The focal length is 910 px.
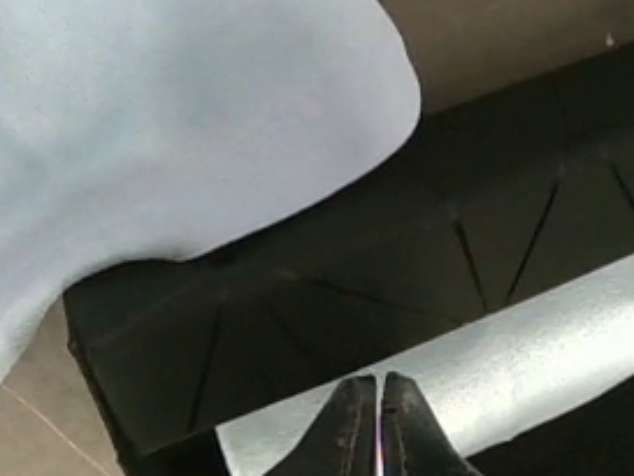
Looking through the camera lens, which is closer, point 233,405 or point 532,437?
point 233,405

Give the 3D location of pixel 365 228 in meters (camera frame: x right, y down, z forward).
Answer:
(0.007, -0.001, 0.130)

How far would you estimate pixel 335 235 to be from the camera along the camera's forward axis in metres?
0.130

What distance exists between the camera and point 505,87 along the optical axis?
15.4 centimetres

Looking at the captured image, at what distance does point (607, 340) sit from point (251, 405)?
3.34 inches

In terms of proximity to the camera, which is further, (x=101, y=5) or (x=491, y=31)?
(x=491, y=31)

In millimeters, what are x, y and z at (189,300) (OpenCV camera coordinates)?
(-18, 9, 127)

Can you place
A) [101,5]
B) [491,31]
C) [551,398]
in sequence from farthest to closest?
[551,398]
[491,31]
[101,5]

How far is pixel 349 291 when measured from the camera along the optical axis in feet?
0.430

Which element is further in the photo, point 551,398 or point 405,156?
point 551,398

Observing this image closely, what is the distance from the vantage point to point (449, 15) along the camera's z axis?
144 millimetres

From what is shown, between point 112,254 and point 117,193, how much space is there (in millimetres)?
10

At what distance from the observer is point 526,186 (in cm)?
13.3

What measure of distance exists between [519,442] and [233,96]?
0.104m

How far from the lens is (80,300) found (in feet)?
0.439

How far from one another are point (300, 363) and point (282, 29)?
0.161 ft

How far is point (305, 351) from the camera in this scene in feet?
0.434

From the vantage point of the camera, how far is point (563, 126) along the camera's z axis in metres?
0.140

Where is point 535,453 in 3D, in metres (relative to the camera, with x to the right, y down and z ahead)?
(0.048, 0.048, 0.195)

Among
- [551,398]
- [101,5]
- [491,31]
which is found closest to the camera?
[101,5]

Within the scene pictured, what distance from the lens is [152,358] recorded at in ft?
0.415
